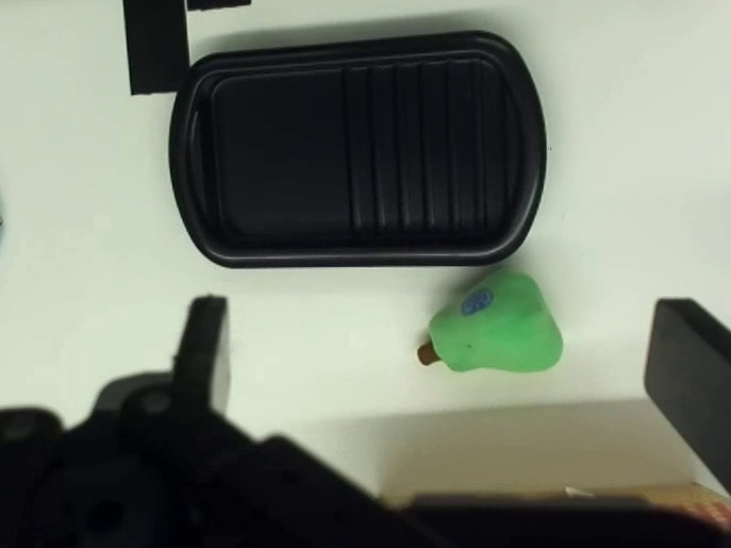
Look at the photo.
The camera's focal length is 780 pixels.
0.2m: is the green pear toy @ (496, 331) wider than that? No
